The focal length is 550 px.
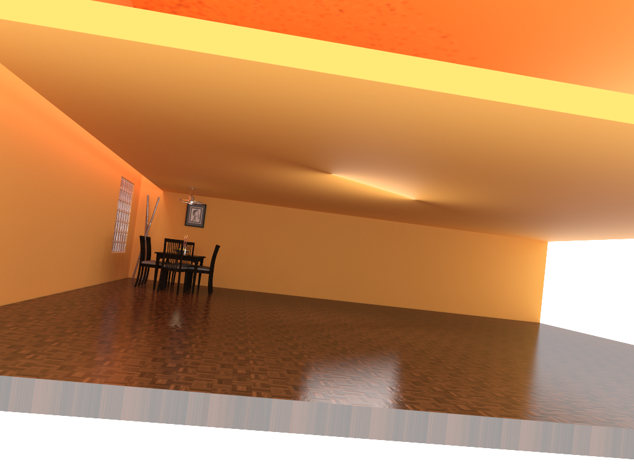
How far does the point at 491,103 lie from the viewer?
306 cm

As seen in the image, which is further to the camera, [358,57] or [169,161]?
[169,161]

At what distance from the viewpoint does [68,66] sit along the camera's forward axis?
3322mm

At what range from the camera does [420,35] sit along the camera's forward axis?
26.5 ft

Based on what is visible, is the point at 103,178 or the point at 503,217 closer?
the point at 103,178

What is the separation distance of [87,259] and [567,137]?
6216mm

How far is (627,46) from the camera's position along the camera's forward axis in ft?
25.0

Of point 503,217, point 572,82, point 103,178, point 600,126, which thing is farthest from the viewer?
point 572,82

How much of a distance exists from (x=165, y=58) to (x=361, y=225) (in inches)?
327

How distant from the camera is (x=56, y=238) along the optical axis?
6104 mm

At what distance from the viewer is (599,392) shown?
4135 millimetres

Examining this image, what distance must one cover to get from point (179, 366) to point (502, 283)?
941 cm

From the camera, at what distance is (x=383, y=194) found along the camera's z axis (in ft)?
24.2

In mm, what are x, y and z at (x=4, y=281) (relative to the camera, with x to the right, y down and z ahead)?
(-2783, 388, 4882)

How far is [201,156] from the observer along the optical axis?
19.7 feet

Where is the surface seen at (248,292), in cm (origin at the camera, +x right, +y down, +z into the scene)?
(-128, 102, 1030)

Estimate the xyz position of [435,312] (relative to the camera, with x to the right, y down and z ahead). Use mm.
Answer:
(2374, 1481, 10993)

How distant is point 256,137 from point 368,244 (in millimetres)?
6620

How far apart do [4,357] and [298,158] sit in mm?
3220

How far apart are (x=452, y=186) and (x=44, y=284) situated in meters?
4.56

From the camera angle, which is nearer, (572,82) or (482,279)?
(572,82)

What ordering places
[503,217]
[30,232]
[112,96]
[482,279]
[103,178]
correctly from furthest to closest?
1. [482,279]
2. [503,217]
3. [103,178]
4. [30,232]
5. [112,96]

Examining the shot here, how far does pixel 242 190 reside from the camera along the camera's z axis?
29.1 feet
